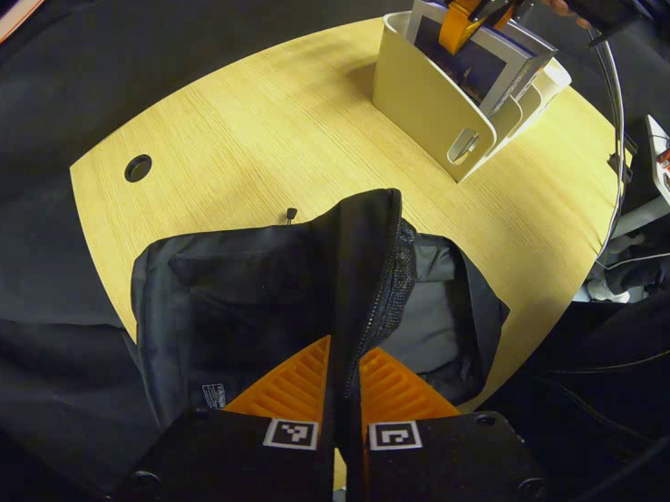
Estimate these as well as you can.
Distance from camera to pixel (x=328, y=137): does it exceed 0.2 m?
yes
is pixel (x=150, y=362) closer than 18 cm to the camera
no
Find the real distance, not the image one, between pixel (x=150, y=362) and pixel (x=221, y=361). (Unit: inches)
3.4
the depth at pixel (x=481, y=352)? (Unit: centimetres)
30.8
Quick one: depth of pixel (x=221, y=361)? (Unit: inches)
11.4
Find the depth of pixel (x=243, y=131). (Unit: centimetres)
41.6
